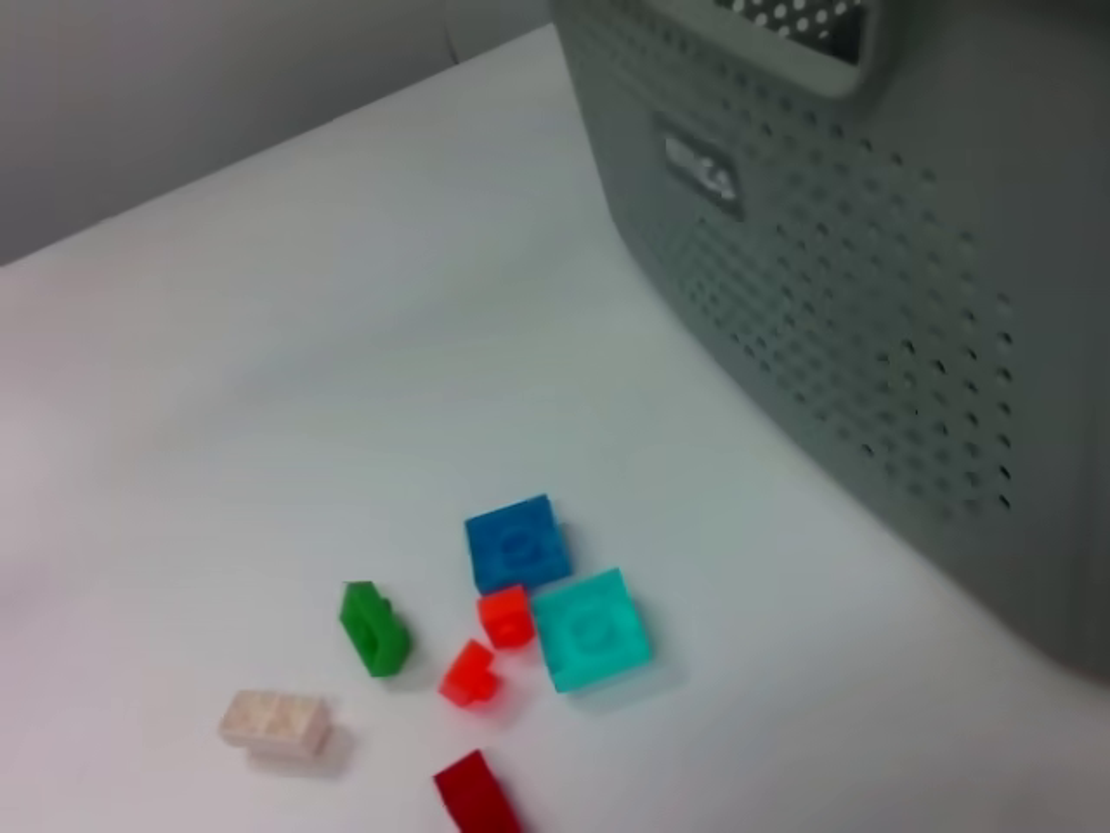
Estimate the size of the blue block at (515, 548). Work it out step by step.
Real size: about 3.1 cm
Edges: (472, 563), (560, 534)
Size in pixels = sqrt((560 - 472)^2 + (563 - 534)^2) = 93 px
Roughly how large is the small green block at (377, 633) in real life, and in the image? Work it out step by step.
Real size: about 3.3 cm
Edges: (349, 586), (400, 670)
Size in pixels = sqrt((400 - 349)^2 + (670 - 586)^2) = 98 px
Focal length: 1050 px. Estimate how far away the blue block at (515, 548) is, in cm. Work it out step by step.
Depth = focal length * real size / size in pixels = 1050 * 3.1 / 93 = 35.0 cm
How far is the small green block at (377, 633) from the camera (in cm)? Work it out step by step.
Depth = focal length * real size / size in pixels = 1050 * 3.3 / 98 = 35.4 cm
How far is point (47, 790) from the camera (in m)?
0.349
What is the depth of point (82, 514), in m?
0.452
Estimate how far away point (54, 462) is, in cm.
48.6
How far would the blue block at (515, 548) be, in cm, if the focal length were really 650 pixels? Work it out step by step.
Depth = focal length * real size / size in pixels = 650 * 3.1 / 93 = 21.7 cm
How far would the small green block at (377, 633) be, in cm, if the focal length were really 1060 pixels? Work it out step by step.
Depth = focal length * real size / size in pixels = 1060 * 3.3 / 98 = 35.7 cm
